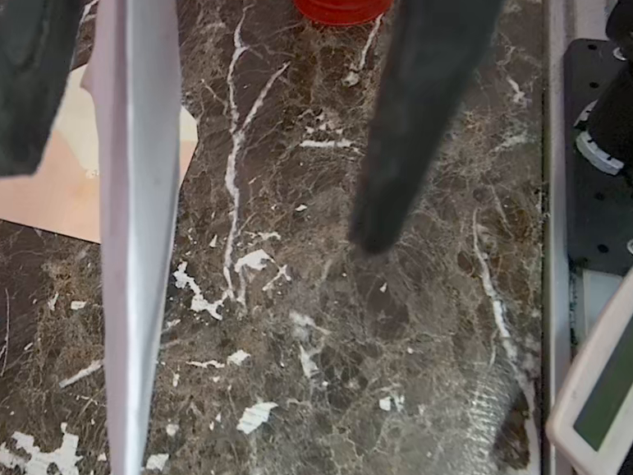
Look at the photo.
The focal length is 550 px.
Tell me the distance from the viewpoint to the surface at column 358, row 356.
385 mm
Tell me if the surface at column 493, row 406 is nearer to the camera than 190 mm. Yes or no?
No
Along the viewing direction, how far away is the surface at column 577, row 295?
430 mm
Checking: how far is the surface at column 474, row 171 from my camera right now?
475 mm
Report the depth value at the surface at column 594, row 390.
352 mm
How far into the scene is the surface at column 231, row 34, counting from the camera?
533 mm
